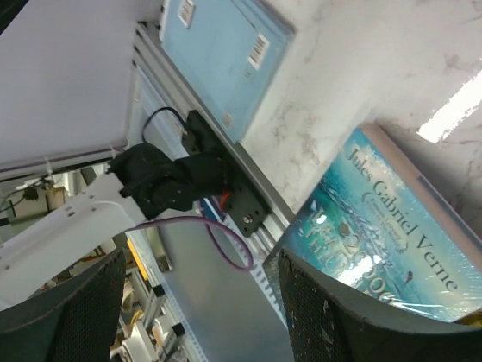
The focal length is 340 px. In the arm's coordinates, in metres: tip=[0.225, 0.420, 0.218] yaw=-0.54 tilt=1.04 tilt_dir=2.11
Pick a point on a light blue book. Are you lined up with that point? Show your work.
Light blue book: pixel (373, 226)
Where the gripper would land if lowered vertically: (405, 176)
Gap right in the picture ≈ -0.011 m
Gap up in the picture ≈ -0.043 m
Picture right, in the arm's axes = (cos(yaw), sin(yaw)) = (cos(-0.54), sin(-0.54)) = (0.858, -0.514)
Picture up, in the arm's axes = (-sin(yaw), cos(yaw)) = (0.514, 0.858)
Move = gap right * picture right + gap up * picture up = -0.011 * (0.858, -0.514) + (-0.043) * (0.514, 0.858) = (-0.032, -0.031) m
New position = tip + move = (0.225, 0.420) + (-0.032, -0.031) = (0.193, 0.389) m
Length of the move = sqrt((-0.032)^2 + (-0.031)^2) = 0.045 m
Lined up (within 0.02 m)? 0.045 >= 0.02, so no
